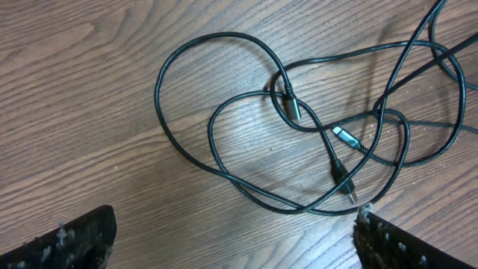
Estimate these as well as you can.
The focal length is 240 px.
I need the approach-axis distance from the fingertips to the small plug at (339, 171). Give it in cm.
Close to 13.7 cm.
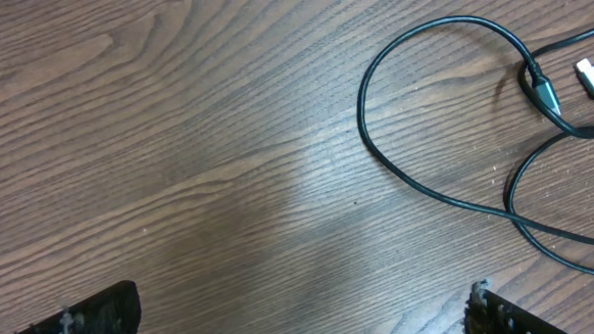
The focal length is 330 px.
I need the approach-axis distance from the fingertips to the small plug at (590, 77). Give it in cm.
Close to 19.2 cm.
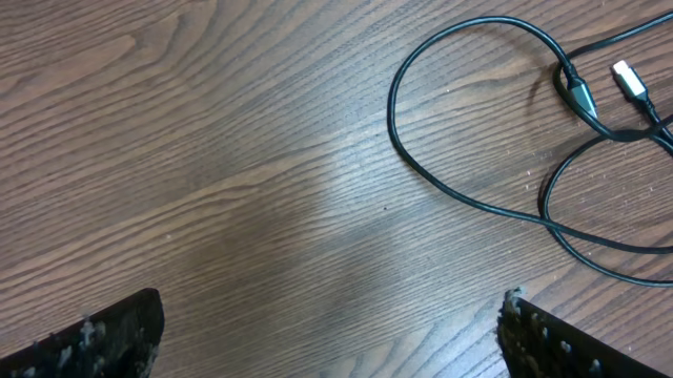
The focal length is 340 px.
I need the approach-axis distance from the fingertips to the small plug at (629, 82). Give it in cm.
Close to 19.1 cm.
